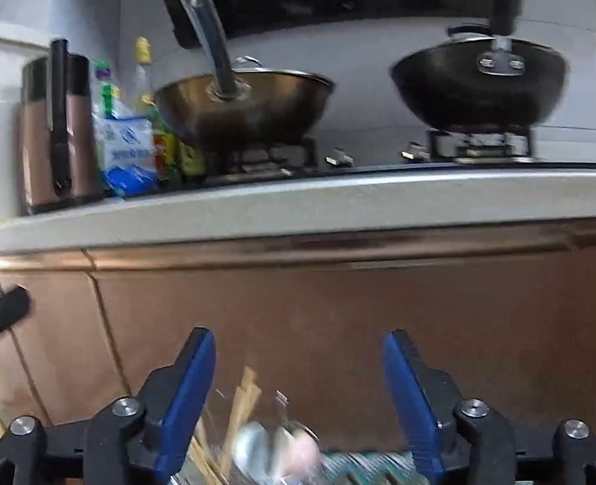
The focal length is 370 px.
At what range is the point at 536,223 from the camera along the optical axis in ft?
1.026

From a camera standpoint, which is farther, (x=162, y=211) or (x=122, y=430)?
(x=162, y=211)

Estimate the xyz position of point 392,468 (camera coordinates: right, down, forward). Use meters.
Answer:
(0.114, 0.273, 0.373)

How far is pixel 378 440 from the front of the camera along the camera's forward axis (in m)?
0.406

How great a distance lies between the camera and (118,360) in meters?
0.449

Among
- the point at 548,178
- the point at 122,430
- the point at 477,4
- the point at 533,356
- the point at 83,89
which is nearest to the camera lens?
the point at 122,430

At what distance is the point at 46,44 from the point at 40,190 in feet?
1.115

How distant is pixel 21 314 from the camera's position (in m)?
0.152

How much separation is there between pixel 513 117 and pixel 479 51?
0.135 metres

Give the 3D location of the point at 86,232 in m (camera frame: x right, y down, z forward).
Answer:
(-0.260, -0.012, 0.398)

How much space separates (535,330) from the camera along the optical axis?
0.339 m

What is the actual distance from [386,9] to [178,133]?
1.950 feet

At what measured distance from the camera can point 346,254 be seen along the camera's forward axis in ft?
1.162

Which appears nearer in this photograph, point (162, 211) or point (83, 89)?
point (162, 211)

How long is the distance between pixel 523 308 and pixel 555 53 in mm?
375

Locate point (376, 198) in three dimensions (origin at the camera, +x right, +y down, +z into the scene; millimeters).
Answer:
(72, -40, 330)

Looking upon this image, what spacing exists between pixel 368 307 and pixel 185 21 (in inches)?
33.17

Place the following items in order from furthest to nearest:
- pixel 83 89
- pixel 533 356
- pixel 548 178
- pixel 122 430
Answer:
pixel 83 89 > pixel 533 356 > pixel 548 178 > pixel 122 430

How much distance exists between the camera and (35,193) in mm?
468

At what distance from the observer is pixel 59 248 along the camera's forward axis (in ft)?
1.364

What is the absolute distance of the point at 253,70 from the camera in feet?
1.572

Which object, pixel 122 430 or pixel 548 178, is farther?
pixel 548 178

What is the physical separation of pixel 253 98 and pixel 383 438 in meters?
0.502
